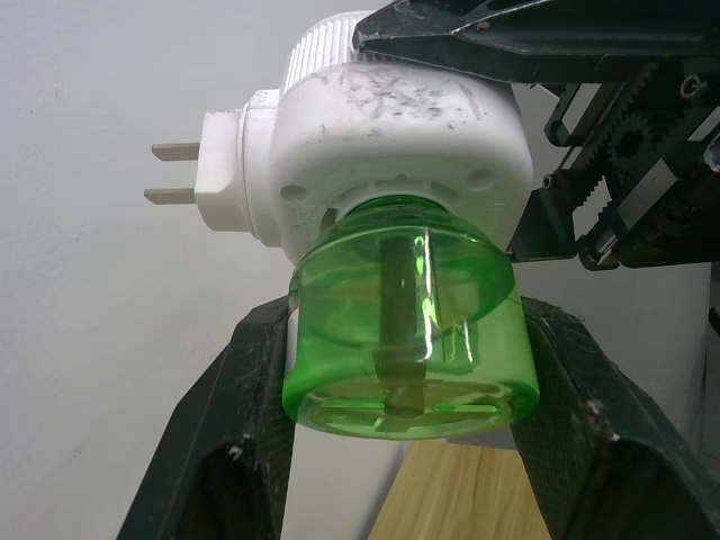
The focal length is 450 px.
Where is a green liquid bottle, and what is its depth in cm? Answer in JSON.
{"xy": [413, 348], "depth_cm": 6.2}
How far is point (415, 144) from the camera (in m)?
0.073
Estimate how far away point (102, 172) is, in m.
0.221
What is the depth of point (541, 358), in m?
0.071
